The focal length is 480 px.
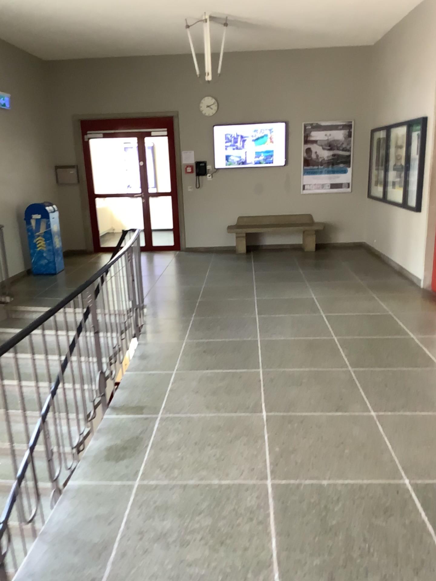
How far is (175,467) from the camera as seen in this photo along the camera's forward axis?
2611 mm

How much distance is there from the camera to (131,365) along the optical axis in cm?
394

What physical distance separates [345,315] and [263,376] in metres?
1.63

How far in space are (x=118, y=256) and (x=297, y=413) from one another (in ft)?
6.45

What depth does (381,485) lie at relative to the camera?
239 cm

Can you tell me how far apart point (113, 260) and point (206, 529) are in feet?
7.61

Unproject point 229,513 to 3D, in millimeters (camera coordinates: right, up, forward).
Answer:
(58, -1074, 2256)

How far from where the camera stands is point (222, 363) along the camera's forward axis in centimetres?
394

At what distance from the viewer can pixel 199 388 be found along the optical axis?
3516 mm

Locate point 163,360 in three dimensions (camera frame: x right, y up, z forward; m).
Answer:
(-0.45, -0.64, 4.01)

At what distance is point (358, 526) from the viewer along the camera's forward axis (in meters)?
2.13

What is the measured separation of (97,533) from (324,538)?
1004mm

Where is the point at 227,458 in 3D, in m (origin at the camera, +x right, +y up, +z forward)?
(0.06, -0.97, 2.67)

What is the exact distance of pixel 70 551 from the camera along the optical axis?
206cm

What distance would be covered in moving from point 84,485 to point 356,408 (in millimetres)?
1736

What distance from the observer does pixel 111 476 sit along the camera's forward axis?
255 centimetres

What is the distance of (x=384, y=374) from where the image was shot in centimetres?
361

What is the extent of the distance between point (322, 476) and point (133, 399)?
4.79 feet
